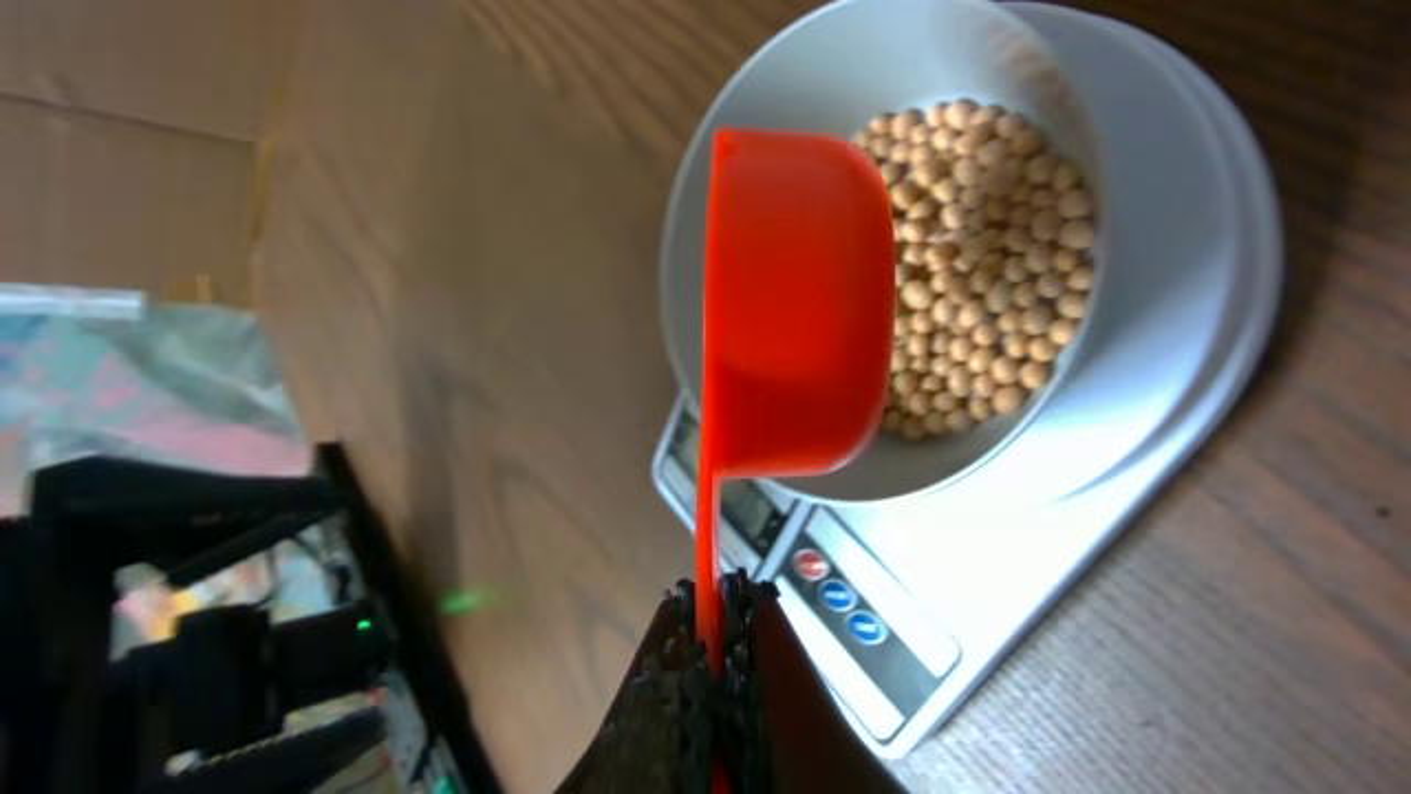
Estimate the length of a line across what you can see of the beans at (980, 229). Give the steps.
True size: about 8.1 cm
Opposite edges: (969, 100), (998, 418)
Size in pixels = sqrt((998 - 969)^2 + (418 - 100)^2) = 319 px
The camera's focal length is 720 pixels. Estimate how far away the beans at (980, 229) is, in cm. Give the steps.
Distance = focal length * true size / size in pixels = 720 * 8.1 / 319 = 18.3 cm
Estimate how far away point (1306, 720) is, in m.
0.173
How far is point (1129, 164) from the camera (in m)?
0.161
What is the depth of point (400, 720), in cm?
49.8
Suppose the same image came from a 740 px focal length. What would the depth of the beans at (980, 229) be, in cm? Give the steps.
Distance = focal length * true size / size in pixels = 740 * 8.1 / 319 = 18.8 cm
